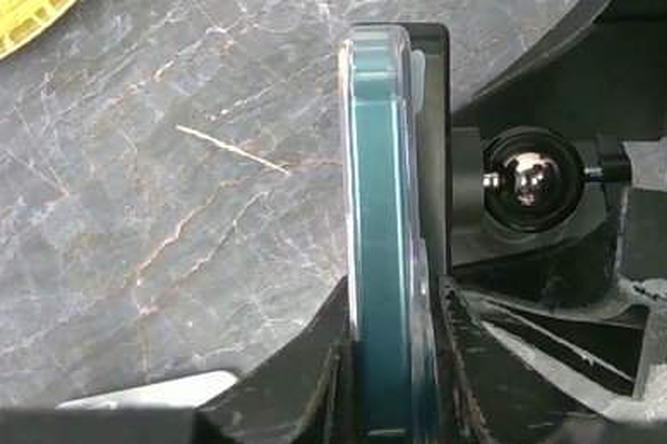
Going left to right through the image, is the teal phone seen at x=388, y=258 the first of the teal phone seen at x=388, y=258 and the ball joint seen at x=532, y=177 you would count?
Yes.

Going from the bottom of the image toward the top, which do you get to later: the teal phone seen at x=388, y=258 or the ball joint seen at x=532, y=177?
The ball joint.

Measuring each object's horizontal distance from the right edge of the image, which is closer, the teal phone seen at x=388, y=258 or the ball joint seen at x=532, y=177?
The ball joint.

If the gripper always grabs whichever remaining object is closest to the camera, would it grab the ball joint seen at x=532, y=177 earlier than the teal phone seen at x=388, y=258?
No.

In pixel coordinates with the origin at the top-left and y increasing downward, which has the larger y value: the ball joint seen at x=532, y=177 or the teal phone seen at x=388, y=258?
The teal phone.

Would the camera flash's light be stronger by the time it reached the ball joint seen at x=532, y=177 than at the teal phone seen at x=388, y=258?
No.

